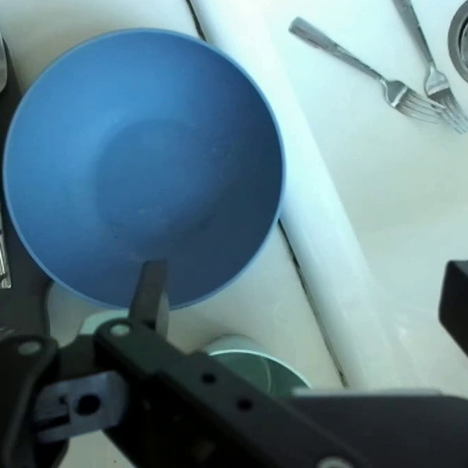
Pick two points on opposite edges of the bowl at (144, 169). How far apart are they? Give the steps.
True span ≈ 16.4 cm
Edges: (3, 166), (284, 170)
Span in the image = √((284 − 3)² + (170 − 166)²) = 281 px
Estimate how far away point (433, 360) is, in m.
0.362
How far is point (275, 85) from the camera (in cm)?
35.5
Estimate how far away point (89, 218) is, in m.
0.357
